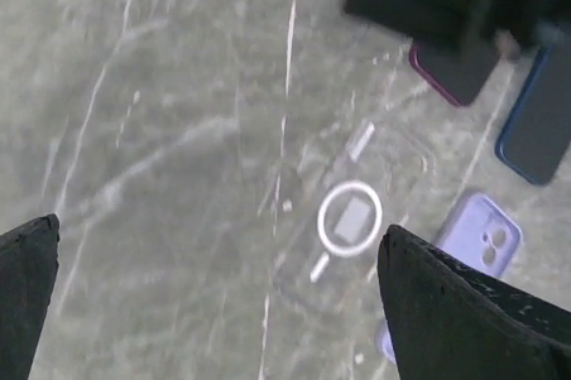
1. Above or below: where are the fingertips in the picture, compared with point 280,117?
Below.
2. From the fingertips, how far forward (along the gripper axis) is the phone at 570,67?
~28.0 cm.
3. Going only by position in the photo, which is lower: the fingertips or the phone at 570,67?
The fingertips.
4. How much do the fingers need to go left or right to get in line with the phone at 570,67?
28.5 cm right.
